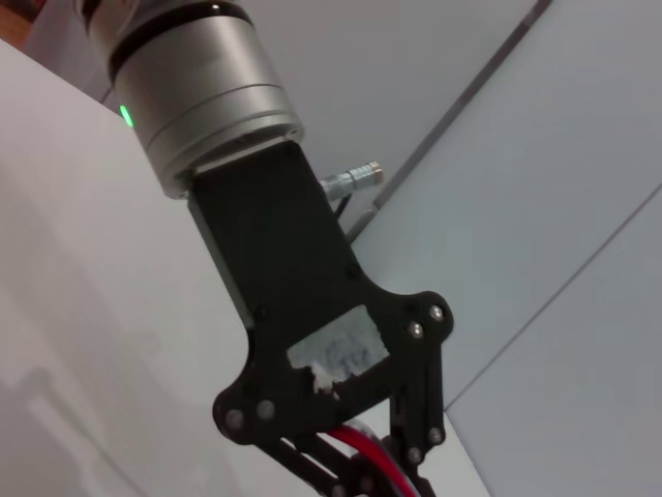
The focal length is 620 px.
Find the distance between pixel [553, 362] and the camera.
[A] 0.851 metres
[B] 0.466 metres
B
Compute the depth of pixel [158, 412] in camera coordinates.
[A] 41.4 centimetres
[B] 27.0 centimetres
B
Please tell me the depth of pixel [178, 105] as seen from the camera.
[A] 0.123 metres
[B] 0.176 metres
B
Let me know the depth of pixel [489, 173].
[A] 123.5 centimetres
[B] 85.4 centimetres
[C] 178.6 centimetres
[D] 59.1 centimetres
D
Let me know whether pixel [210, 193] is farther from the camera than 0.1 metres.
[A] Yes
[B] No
A
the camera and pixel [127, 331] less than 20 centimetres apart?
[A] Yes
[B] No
B
